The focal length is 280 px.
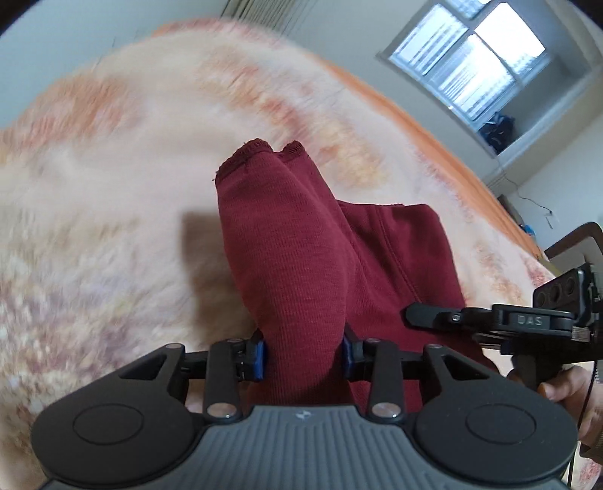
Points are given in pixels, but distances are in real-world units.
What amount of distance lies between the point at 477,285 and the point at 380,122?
351 millimetres

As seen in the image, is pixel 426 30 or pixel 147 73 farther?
pixel 426 30

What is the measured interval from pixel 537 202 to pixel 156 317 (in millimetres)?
2848

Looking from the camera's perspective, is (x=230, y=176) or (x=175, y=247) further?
(x=175, y=247)

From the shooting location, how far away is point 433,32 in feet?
5.60

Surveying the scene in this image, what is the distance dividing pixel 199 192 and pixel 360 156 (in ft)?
0.84

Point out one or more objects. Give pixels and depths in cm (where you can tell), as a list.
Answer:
- dark red garment (298, 264): 12.6 cm
- blurred peach-and-rust blanket (113, 211): 17.9 cm
- window (475, 57)

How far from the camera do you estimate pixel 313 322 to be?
4.55 inches

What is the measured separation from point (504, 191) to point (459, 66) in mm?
1333

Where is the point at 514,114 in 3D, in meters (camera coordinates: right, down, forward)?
(2.215, -1.482, 2.018)

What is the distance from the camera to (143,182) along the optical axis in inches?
7.98

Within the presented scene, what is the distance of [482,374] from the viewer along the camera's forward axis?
0.07 metres

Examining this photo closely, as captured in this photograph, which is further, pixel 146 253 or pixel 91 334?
pixel 146 253

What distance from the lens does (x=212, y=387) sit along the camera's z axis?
6.8 centimetres

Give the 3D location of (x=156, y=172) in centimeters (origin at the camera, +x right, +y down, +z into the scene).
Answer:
(-12.6, -7.2, 21.3)

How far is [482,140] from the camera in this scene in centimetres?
216.0

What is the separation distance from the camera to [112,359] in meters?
0.14

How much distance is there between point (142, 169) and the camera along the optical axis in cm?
20.6
